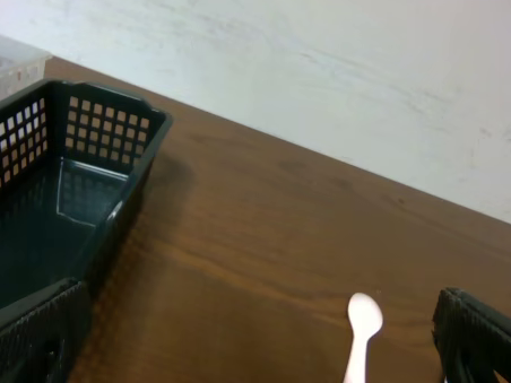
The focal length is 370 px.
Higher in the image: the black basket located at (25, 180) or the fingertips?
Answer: The black basket located at (25, 180).
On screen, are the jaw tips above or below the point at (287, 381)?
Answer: Above.
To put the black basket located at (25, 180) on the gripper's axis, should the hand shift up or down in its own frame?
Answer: down
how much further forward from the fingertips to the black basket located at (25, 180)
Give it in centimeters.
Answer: 23.5
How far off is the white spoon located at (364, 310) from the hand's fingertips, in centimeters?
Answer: 28.6
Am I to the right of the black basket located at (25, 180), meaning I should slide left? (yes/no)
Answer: Yes.
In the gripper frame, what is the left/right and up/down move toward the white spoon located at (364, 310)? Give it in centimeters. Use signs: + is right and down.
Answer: [9.9, 18.7]
